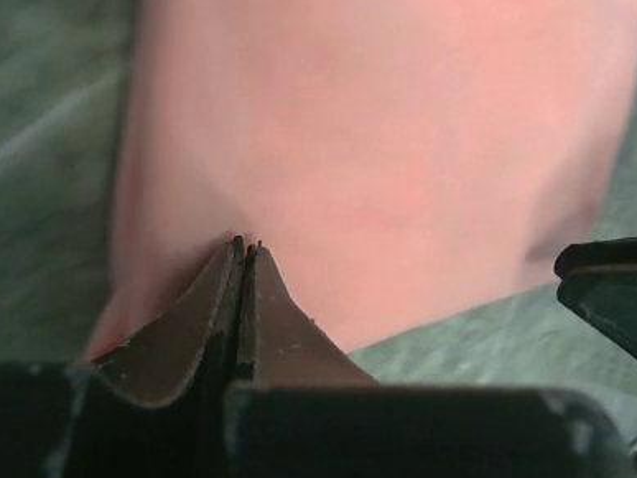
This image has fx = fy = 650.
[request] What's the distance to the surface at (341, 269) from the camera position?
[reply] 0.185 meters
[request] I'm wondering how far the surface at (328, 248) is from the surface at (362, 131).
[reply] 0.033 meters
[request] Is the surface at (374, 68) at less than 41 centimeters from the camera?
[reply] yep
